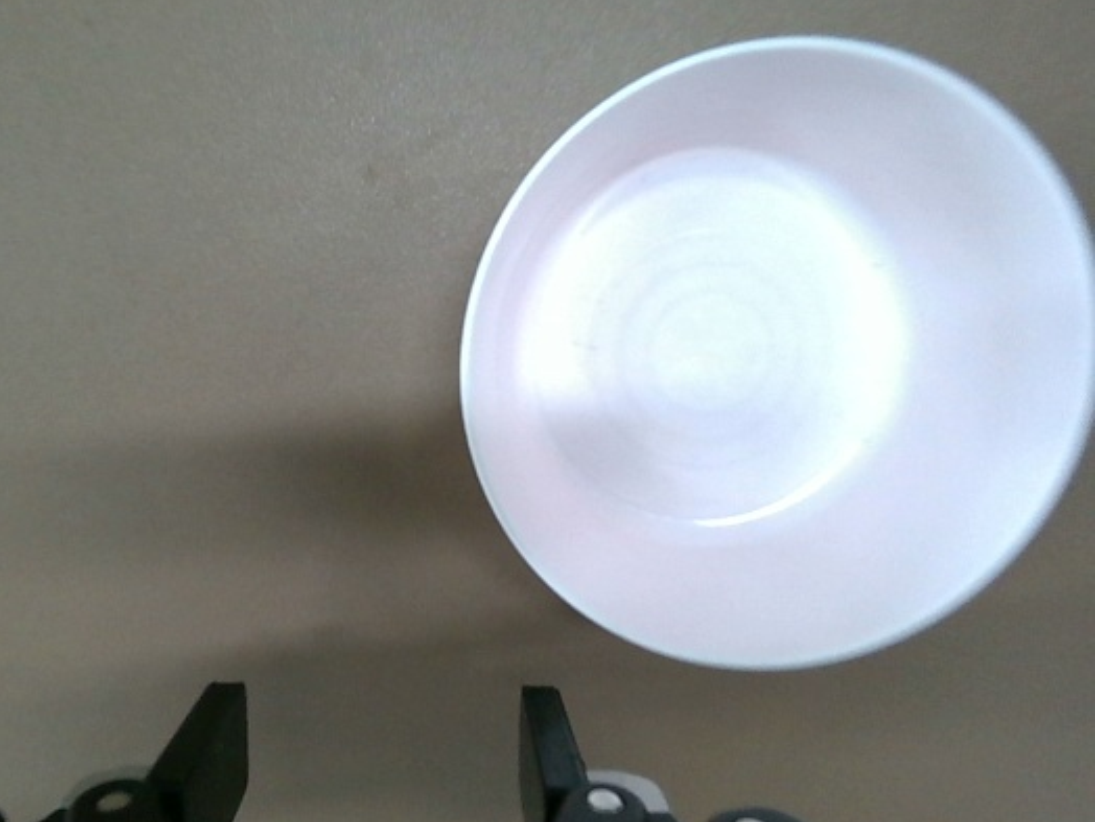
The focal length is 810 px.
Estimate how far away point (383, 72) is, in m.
0.18
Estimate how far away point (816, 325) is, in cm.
18.7
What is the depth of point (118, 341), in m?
0.20
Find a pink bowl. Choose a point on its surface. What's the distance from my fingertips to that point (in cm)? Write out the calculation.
Where the fingertips would meet: at (382, 725), depth ≈ 16.4 cm
Pink bowl: at (778, 348), depth ≈ 18.8 cm
Ahead = object depth − fingertip depth = 18.8 − 16.4 = 2.4 cm
Right of the fingertips ≈ 9.1 cm
Down from the fingertips ≈ -7.9 cm
Distance = √(ahead² + right² + down²) = √(2.4² + 9.1² + (-7.9)²) = 12.3 cm
